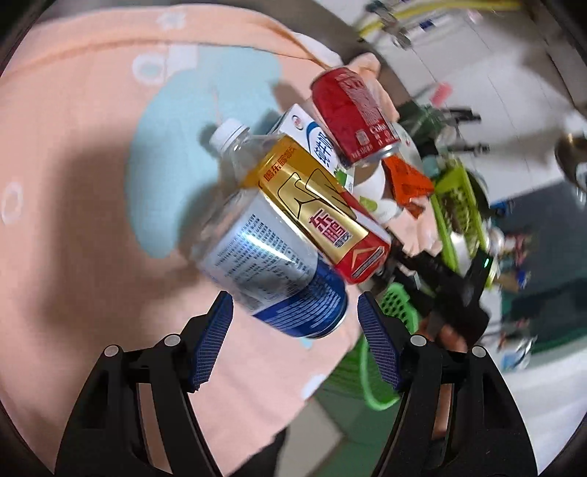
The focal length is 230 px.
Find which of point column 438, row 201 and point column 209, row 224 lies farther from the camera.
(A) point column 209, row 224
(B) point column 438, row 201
B
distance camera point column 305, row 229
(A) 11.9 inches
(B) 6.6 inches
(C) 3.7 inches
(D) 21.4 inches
B
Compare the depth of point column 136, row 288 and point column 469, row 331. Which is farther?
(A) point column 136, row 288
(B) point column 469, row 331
B
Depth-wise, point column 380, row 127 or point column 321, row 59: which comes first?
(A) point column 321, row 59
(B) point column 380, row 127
B
